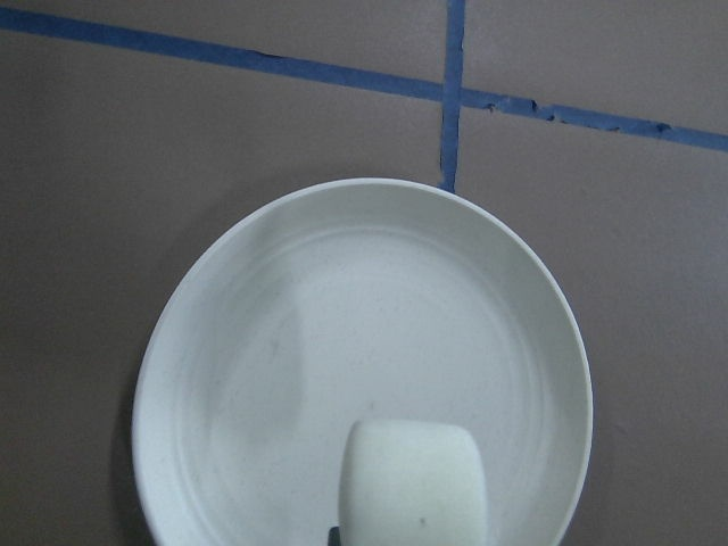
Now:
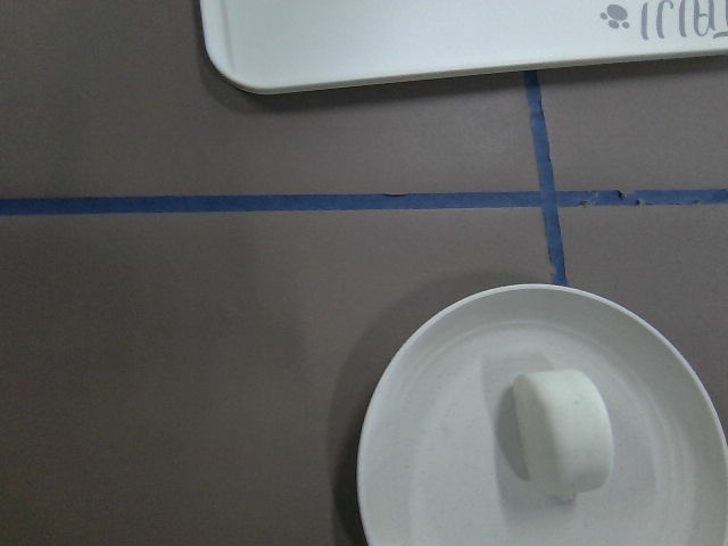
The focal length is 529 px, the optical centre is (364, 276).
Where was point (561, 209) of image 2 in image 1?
[464, 109]
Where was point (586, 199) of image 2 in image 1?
[494, 103]
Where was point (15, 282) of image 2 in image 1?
out of view
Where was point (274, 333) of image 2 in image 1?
[80, 198]
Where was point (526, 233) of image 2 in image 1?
[417, 131]
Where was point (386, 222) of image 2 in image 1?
[248, 86]
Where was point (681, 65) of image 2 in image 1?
out of view
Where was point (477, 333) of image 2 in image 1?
[333, 235]
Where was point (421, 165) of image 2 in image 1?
[304, 24]
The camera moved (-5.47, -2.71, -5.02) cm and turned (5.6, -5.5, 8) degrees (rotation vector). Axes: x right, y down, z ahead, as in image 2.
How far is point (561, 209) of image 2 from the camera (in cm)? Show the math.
Match in image 1: (464, 109)
Lens distortion: small
Without the rotation = (464, 109) rotated by (-5.6, 5.5, -8) degrees = (493, 146)
Shift in x = 493 − 561 = -68 px
Pixels from centre = 493 − 364 = 129 px
Depth = (focal length × move right − pixels from centre × move ahead) ÷ shift = (529 × (-5.47) − 129 × (-5.02)) ÷ (-68) = (-2893.63 − (-647.58)) ÷ (-68) = -2246.05 ÷ (-68) = 33.0 cm
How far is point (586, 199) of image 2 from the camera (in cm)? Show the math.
Match in image 1: (494, 103)
Lens distortion: small
Without the rotation = (494, 103) rotated by (-5.6, 5.5, -8) degrees = (523, 135)
Shift in y = 135 − 199 = -64 px
Pixels from centre = 135 − 276 = -141 px
Depth = (focal length × move down − pixels from centre × move ahead) ÷ shift = (529 × (-2.71) − (-141) × (-5.02)) ÷ (-64) = (-1433.59 − 707.82) ÷ (-64) = -2141.41 ÷ (-64) = 33.5 cm
